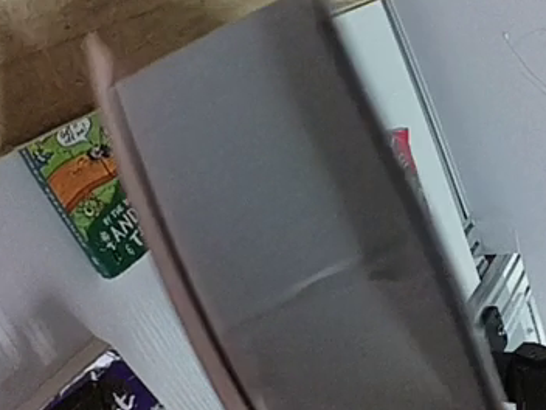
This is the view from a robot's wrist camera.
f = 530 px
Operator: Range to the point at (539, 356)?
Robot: Roughly 50.6 centimeters.
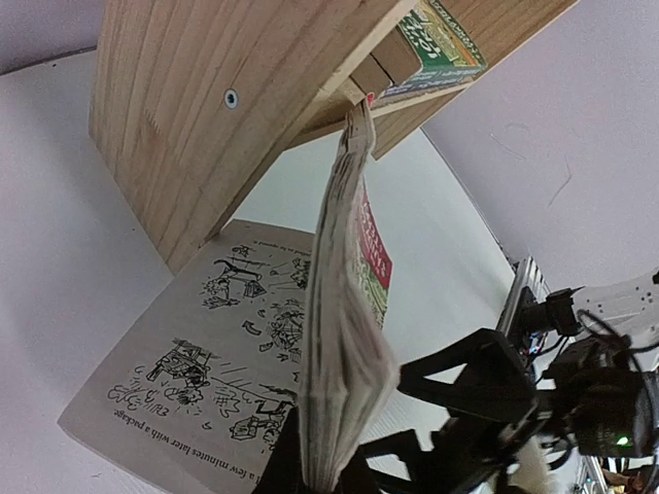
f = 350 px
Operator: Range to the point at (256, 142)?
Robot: Roughly 16.5 centimeters.
